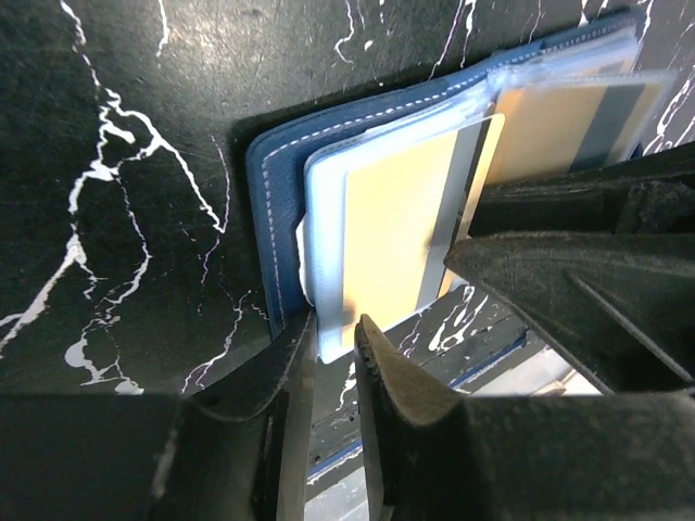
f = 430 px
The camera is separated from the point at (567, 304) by 0.135 m.
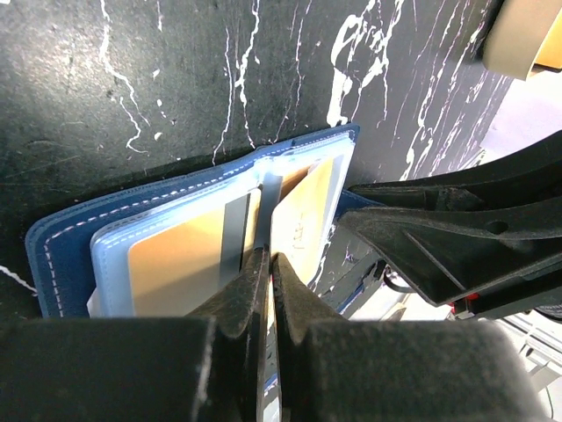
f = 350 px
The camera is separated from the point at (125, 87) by 0.082 m.
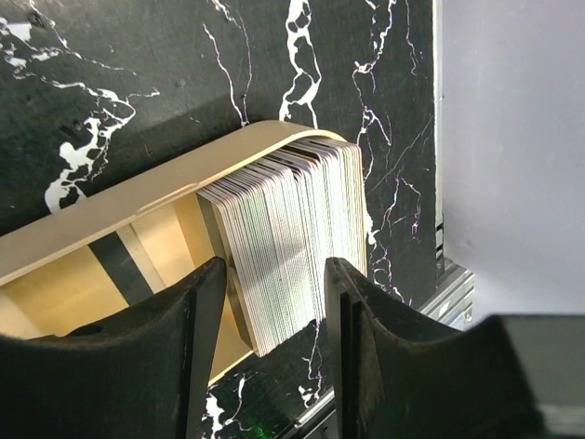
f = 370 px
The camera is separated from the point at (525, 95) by 0.269 m.
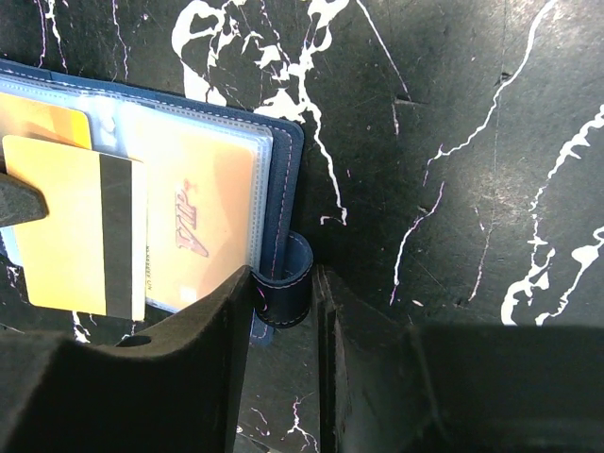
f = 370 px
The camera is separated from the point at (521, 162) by 0.113 m.
